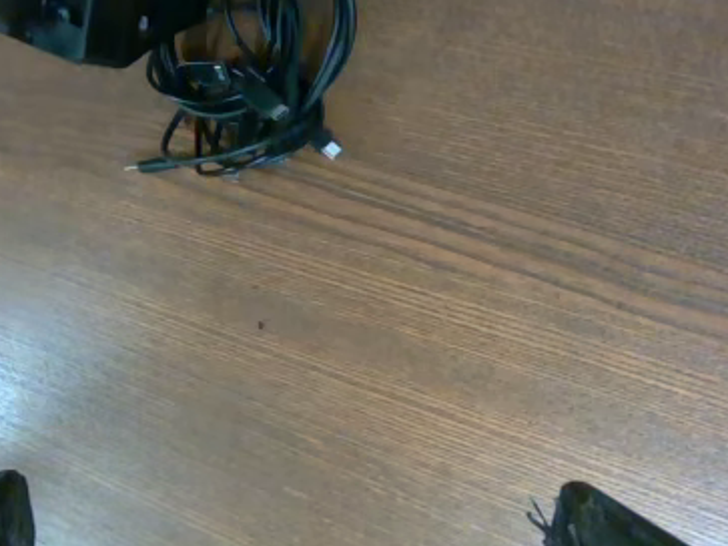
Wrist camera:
Input: Is the gap between the camera and point (486, 488) smaller than 600 mm?
Output: Yes
Input: Estimate how far from the lens point (498, 257) is.
Output: 318 mm
Input: How far from the camera would you say point (598, 366) is?
Output: 307 mm
Input: From point (598, 366), how far is point (486, 488)?
Output: 77 mm
